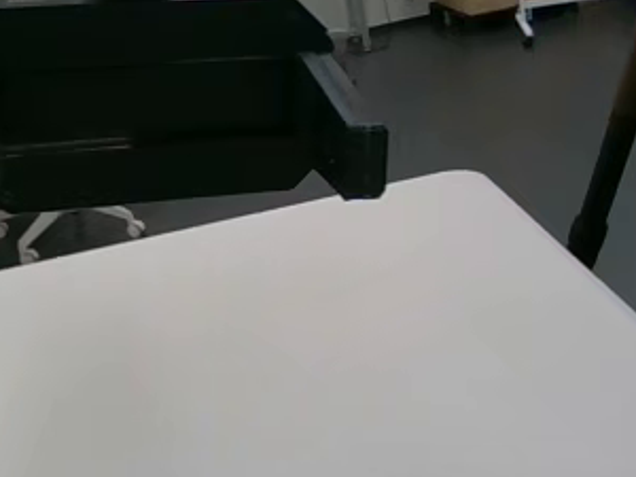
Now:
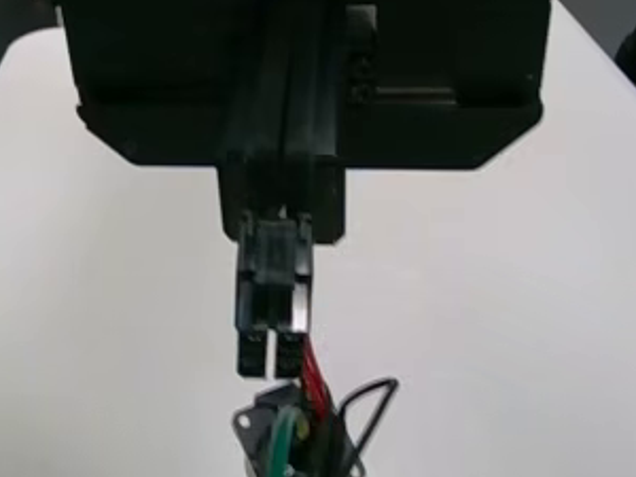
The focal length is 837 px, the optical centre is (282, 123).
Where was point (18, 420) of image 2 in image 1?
out of view
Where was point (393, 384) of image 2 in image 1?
out of view
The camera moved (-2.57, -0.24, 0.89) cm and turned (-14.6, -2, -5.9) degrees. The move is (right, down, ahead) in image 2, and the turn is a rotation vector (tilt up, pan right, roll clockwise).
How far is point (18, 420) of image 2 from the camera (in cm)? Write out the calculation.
Match in image 1: out of view, so can't triangulate
Depth by eye ~ 57.1 cm
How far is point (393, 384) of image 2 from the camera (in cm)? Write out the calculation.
Match in image 1: out of view, so can't triangulate
Depth by eye ~ 56.5 cm
